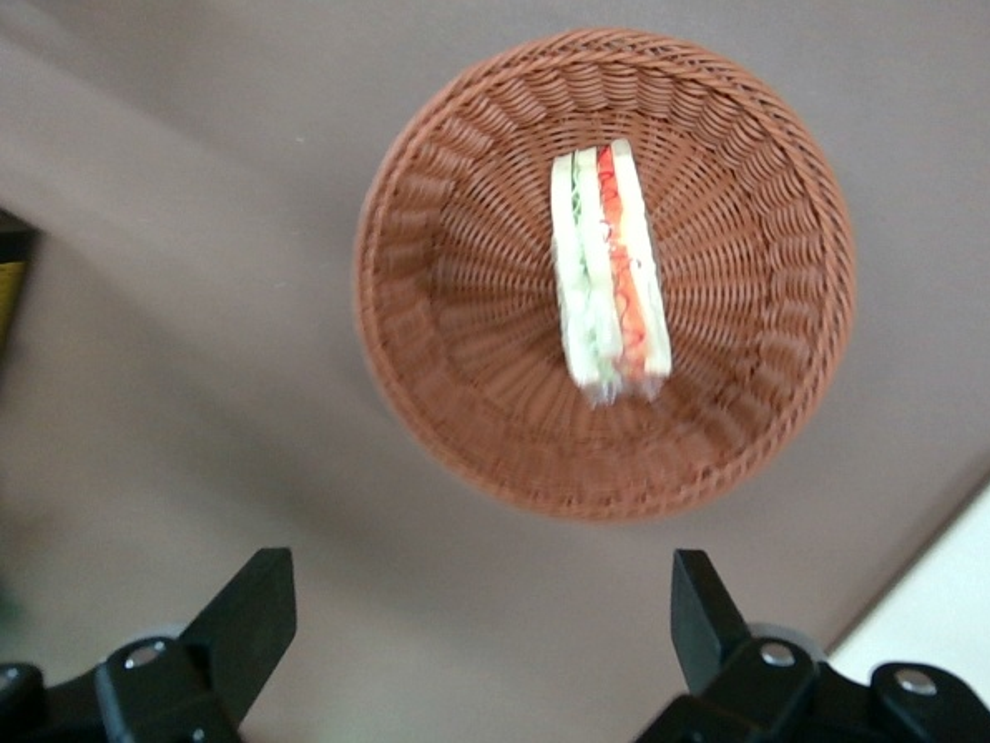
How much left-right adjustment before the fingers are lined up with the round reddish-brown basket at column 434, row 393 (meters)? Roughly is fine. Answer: Left: 0.05 m.
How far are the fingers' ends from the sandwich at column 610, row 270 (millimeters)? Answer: 200 mm.
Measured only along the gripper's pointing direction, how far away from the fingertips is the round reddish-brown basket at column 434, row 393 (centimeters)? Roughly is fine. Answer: 27 cm.
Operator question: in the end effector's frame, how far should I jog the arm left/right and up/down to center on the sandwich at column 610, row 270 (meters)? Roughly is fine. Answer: Right: 0.05 m and up: 0.07 m.
